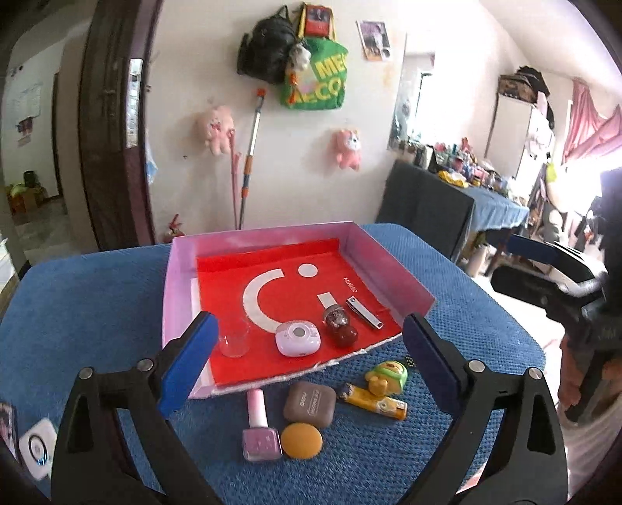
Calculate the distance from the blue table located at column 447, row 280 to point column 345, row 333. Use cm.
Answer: 28.3 cm.
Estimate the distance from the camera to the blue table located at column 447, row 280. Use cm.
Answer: 42.3 cm.
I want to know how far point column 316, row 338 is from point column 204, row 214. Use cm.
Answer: 116.2 cm.
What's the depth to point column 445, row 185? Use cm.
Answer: 110.8 cm.
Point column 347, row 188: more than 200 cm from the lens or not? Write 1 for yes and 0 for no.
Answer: 0
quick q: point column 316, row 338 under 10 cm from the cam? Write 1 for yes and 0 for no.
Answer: 0
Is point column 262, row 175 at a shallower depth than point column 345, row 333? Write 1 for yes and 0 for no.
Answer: 0
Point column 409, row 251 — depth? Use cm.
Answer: 49.9 cm.
